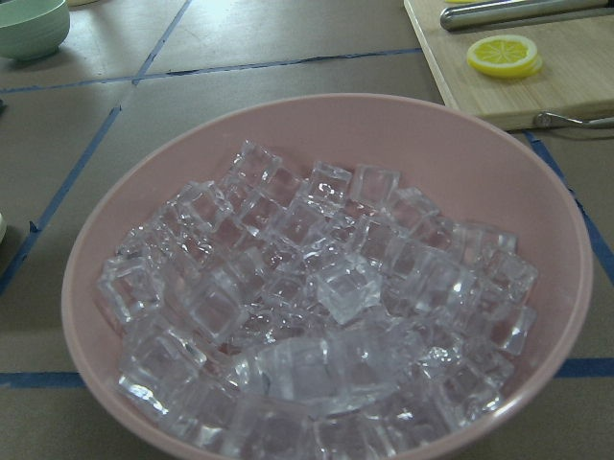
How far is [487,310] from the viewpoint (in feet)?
0.618

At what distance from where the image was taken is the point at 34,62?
2.061 ft

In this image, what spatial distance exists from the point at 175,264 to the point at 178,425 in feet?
0.293

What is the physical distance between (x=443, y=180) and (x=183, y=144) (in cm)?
14.1

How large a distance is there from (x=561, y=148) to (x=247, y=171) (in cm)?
25.7

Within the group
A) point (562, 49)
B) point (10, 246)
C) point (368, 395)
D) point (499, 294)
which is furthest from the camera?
point (562, 49)

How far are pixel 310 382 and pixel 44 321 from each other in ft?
0.703

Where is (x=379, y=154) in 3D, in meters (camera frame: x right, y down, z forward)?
(0.042, -0.046, 0.261)

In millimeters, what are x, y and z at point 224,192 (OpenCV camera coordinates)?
(-46, -23, 248)

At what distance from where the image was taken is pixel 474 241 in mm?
212

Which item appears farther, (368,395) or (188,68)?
(188,68)

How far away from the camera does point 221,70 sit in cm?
53.3

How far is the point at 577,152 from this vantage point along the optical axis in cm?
34.6

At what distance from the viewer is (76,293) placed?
17.2 cm

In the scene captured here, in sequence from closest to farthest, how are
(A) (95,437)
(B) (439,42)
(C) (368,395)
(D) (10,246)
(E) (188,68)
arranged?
(C) (368,395) < (A) (95,437) < (D) (10,246) < (B) (439,42) < (E) (188,68)

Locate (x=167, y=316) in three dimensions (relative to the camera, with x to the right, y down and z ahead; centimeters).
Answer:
(-6.1, 3.7, 19.5)

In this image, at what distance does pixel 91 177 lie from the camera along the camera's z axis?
15.85 inches

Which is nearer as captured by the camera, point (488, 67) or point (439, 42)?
point (488, 67)

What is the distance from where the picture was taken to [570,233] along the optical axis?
0.167 metres

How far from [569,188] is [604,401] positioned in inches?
6.37

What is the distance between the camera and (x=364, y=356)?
163mm

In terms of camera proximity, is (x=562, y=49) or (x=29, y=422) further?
(x=562, y=49)

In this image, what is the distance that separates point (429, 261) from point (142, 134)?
34.2cm
